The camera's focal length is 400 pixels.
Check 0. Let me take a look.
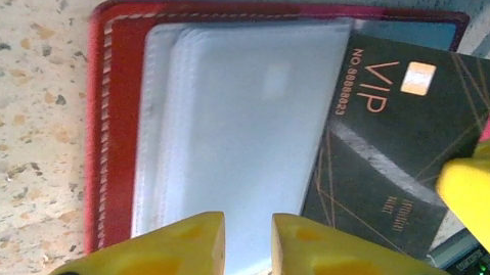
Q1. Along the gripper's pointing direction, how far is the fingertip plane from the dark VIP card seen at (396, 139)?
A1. Around 0.049 m

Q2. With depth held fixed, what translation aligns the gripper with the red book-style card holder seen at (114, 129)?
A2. Left: 0.032 m, up: 0.021 m

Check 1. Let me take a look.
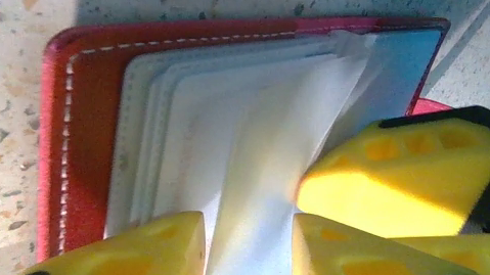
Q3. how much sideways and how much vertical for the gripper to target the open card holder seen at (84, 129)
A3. Left: 0.027 m, up: 0.037 m

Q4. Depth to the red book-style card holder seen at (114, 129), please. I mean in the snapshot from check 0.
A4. Around 0.094 m

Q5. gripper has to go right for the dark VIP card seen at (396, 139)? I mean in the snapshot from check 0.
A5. Yes

